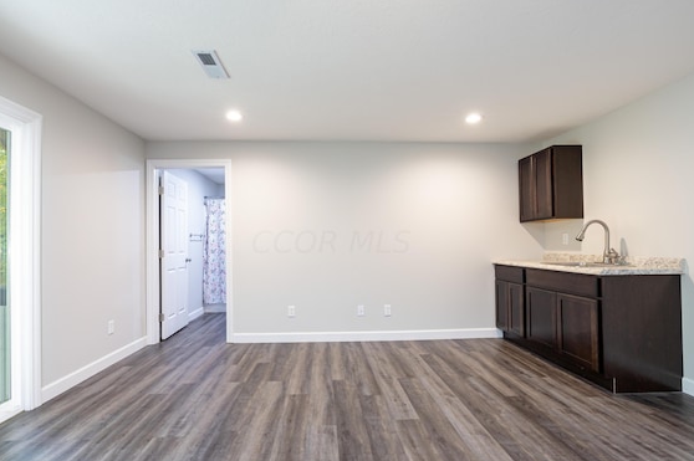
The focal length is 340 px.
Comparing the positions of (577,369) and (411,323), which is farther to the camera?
(411,323)

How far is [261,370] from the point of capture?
3.08 meters

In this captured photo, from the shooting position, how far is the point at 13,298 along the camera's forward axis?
228cm

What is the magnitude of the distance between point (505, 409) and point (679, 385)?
5.03 feet

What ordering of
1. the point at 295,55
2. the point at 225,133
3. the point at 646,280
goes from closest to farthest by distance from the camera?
the point at 295,55 → the point at 646,280 → the point at 225,133

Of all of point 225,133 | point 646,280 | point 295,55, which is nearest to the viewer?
point 295,55

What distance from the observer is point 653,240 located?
3.01 metres

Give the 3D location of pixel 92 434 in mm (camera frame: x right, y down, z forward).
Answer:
(-1573, 1262, 1985)

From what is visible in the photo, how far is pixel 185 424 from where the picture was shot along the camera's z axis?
2115 mm

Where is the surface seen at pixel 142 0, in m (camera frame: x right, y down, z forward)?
(-1.06, -1.19, 1.75)

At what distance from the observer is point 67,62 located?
2.29 metres

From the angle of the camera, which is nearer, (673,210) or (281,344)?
(673,210)

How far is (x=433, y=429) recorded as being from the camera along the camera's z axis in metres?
2.10

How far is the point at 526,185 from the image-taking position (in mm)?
4222

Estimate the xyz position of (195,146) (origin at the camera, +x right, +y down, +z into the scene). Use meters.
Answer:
(-1.85, -1.02, 4.09)

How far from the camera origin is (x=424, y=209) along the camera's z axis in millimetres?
4302

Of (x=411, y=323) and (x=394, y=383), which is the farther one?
(x=411, y=323)

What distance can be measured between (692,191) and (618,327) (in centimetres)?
116

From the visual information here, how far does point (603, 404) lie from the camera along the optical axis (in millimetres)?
2505

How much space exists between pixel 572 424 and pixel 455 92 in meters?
2.55

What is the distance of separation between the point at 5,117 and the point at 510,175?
16.1 feet

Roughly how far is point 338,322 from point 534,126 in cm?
310

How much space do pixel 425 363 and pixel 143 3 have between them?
3462mm
